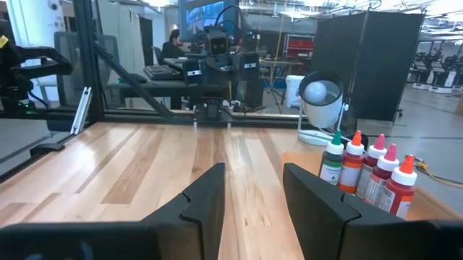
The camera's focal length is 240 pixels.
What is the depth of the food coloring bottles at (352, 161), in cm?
40.0
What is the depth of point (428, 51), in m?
4.645
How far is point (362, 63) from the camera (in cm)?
352.6
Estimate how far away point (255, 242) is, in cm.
31.4
